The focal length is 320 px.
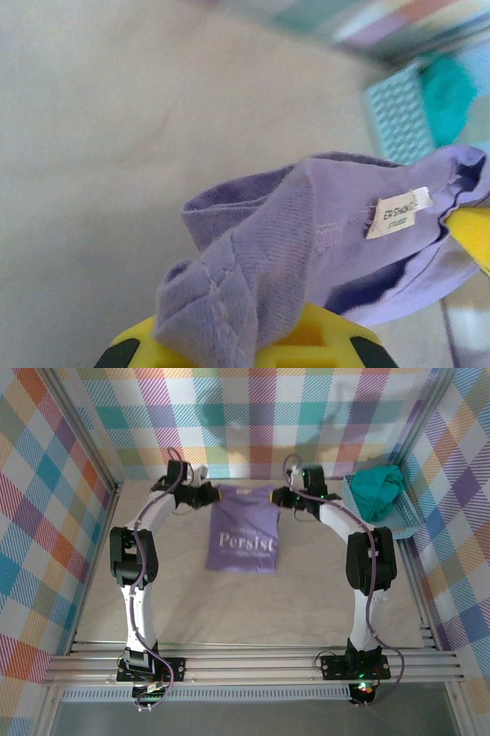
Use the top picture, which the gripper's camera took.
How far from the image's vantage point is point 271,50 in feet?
1.23

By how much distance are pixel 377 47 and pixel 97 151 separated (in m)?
0.57

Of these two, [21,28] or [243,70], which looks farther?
[243,70]

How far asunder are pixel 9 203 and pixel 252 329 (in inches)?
7.06

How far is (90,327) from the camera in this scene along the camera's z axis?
0.20 m

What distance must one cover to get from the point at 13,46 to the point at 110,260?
146 millimetres

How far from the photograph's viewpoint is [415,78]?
0.47 metres

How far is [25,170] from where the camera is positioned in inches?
7.27

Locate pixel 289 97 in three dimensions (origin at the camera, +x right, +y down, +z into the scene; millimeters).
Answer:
(54, -106, 386)

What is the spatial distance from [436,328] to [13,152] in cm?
72.8

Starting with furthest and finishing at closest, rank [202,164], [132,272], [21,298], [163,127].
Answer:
[202,164], [163,127], [132,272], [21,298]

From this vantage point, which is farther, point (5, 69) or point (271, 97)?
point (271, 97)

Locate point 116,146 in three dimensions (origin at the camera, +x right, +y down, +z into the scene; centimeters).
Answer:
(-9.2, -2.7, 22.6)

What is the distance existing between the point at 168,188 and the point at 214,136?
71mm

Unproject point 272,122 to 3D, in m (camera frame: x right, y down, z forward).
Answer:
(0.031, -0.069, 0.355)

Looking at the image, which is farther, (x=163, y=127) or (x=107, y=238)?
(x=163, y=127)

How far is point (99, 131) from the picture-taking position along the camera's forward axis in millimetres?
219

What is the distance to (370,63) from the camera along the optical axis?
0.58 m

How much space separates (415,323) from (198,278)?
616 mm

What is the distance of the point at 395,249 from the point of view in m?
0.17

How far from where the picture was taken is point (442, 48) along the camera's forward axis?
627 mm

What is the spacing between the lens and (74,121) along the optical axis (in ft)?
0.68

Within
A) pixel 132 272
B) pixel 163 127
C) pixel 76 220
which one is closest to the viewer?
pixel 76 220
